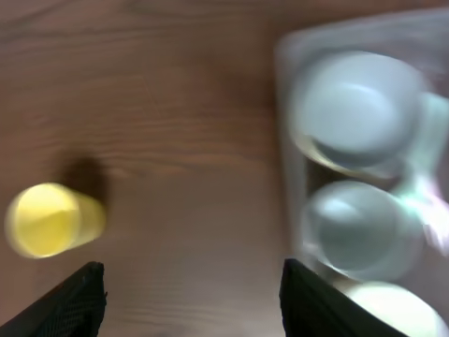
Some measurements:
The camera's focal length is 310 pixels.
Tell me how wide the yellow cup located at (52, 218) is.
0.077 meters.

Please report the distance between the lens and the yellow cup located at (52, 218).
0.359 meters.

